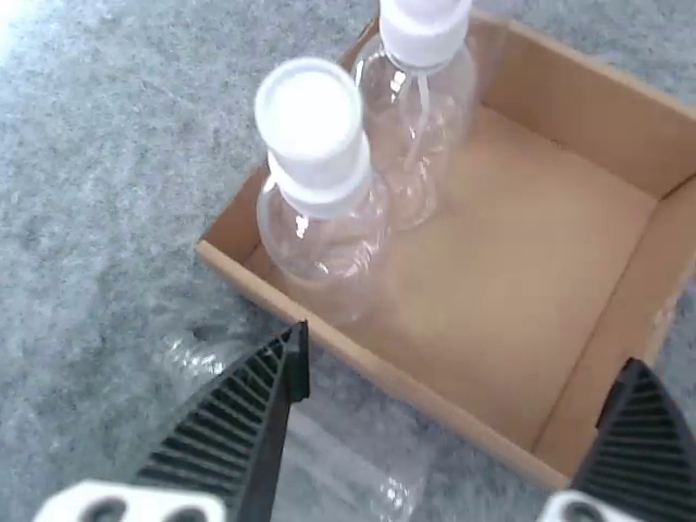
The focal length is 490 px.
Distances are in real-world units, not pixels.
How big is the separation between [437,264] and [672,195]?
4.47 inches

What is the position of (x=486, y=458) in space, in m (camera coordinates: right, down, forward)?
(0.053, 0.081, 0.204)

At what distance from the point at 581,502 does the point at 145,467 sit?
0.226 feet

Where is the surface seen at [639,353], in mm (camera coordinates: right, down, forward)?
(98, 32, 171)

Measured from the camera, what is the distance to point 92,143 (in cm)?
25.0

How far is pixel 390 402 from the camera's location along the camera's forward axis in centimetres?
21.0

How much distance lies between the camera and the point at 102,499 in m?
0.07

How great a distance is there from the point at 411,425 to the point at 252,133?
163 mm

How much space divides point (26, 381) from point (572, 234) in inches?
10.04

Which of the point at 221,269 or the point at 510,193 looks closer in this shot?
the point at 221,269

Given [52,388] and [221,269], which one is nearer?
[221,269]

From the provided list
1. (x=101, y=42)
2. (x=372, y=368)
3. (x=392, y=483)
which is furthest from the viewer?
(x=101, y=42)

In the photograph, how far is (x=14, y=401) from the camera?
0.21 meters

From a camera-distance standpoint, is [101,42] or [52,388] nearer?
[52,388]

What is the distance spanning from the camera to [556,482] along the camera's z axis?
0.15 metres

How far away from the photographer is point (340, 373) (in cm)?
21.4

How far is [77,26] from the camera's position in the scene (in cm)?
27.6

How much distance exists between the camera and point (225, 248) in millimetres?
198

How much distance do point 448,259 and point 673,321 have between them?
10.5 centimetres

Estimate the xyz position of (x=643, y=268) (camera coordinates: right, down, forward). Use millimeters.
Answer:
(122, 2, 211)

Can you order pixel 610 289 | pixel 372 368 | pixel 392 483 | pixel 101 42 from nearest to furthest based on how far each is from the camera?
pixel 372 368, pixel 392 483, pixel 610 289, pixel 101 42

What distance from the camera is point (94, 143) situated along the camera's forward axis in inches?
9.86
